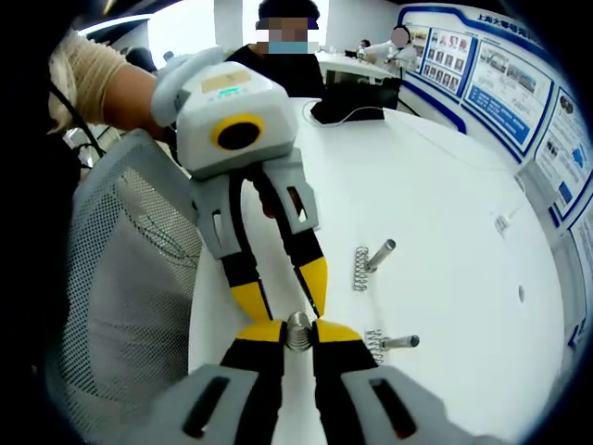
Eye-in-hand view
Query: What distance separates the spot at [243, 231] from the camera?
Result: 5 inches.
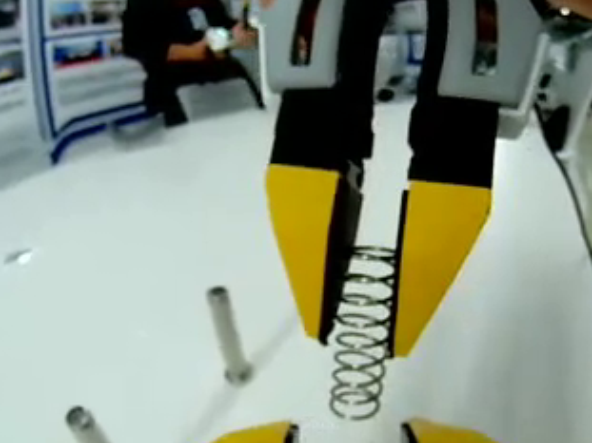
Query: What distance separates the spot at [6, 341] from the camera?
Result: 10 inches.
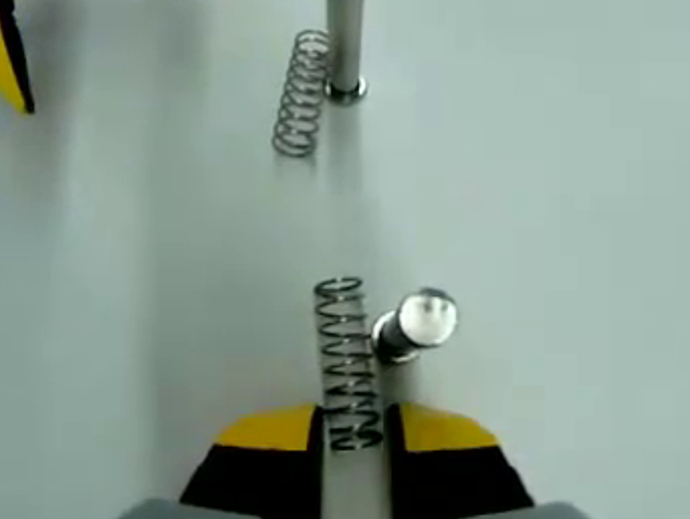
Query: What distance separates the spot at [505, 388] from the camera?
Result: 5 inches.
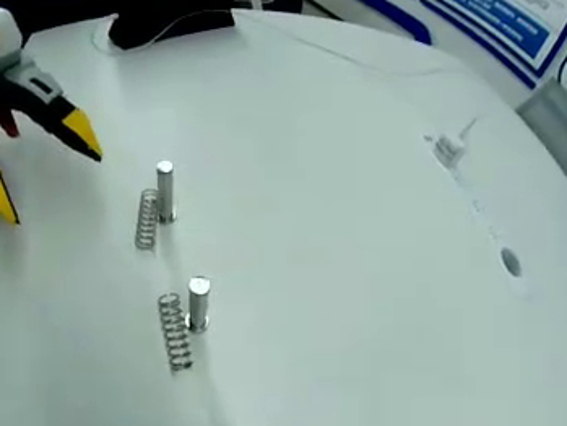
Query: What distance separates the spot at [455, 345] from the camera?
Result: 11 inches.
